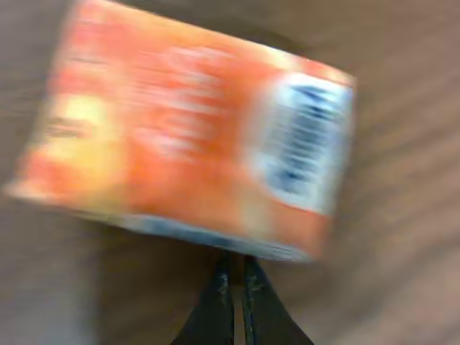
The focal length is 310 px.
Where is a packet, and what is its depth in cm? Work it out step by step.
Location: (183, 144)
Edge pixels: (159, 235), (217, 33)
Span in the image = √((217 - 159)² + (235 - 33)²) = 210 px
Physical span ≈ 5.1 cm
Depth = focal length · physical span / span in the image = 310 · 5.1 / 210 = 7.5 cm
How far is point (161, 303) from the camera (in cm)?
9.4
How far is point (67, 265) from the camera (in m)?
0.09
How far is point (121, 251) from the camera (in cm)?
9.4
